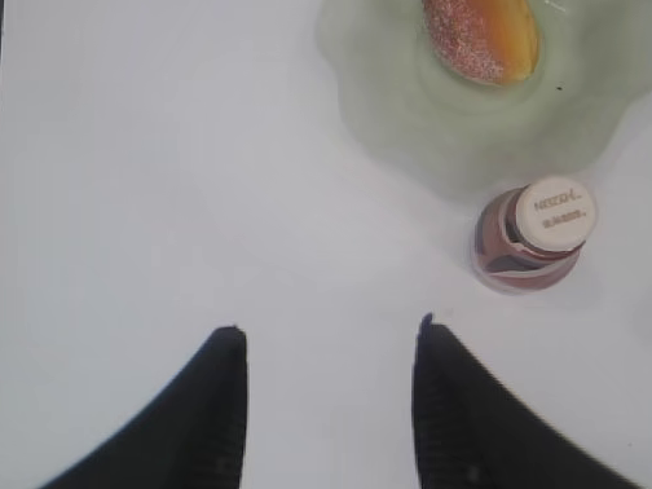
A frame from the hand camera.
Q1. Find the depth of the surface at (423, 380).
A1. It's about 11.1 centimeters away.

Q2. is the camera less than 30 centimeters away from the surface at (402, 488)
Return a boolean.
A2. false

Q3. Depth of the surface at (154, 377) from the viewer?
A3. Depth: 46.4 centimeters.

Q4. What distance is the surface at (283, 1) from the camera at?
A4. I'd estimate 48.2 centimeters.

